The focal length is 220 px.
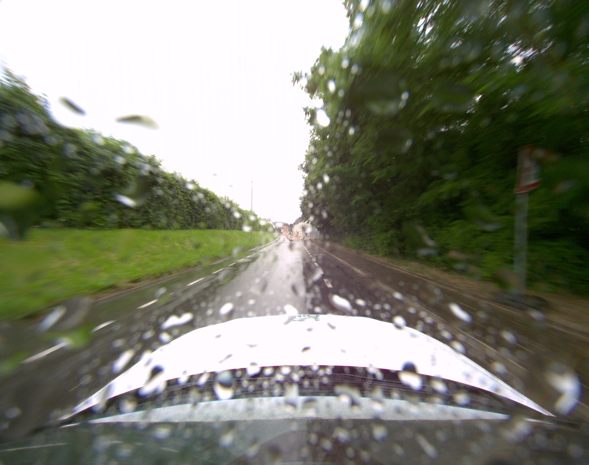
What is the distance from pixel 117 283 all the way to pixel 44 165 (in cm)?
513

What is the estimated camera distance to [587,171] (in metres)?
3.38

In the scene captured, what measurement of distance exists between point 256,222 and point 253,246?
27.7 metres

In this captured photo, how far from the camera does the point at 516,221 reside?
15.3 ft

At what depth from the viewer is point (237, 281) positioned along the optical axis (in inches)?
279

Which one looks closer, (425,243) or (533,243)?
(533,243)

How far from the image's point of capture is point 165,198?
13.7 metres

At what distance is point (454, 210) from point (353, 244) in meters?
8.16

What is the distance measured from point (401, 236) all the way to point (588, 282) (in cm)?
599

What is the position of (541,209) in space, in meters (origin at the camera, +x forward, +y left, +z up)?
(4.99, -5.50, 0.49)

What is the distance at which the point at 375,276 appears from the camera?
23.2 ft

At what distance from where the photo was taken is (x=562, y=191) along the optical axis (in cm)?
379

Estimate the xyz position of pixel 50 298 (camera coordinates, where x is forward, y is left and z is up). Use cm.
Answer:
(439, 493, -133)

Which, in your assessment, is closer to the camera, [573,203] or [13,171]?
[573,203]

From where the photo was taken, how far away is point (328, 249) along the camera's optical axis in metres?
18.6

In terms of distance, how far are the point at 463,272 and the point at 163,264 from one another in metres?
10.3

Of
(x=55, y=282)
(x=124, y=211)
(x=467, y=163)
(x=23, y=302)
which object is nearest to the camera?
(x=23, y=302)

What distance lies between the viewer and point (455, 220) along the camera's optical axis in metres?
6.15

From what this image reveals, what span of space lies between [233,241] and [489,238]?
18.6 m

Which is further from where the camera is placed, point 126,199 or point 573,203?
point 126,199

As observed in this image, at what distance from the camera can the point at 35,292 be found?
4352 mm

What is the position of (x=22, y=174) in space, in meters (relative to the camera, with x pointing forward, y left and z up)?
(6.83, 8.56, 1.75)

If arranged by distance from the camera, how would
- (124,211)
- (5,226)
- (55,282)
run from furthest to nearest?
(124,211)
(5,226)
(55,282)
